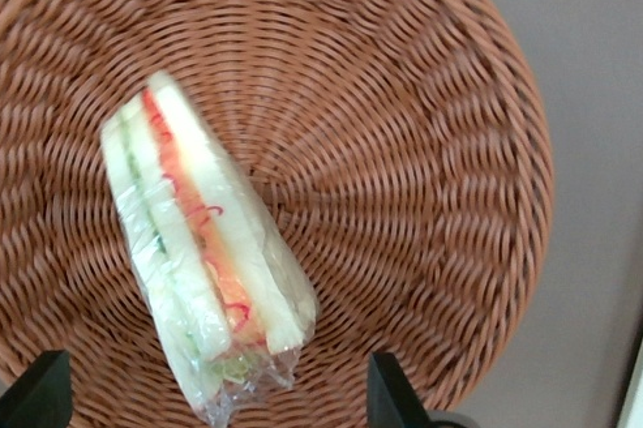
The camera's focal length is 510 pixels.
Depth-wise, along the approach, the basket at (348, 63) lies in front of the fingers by 121 millimeters.
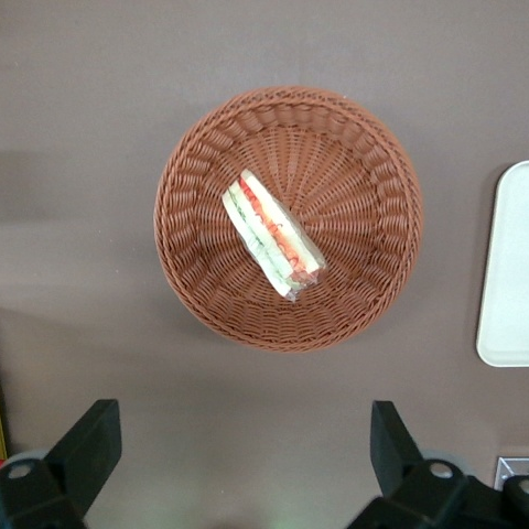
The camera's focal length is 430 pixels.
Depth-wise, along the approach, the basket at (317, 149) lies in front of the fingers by 348 millimeters.
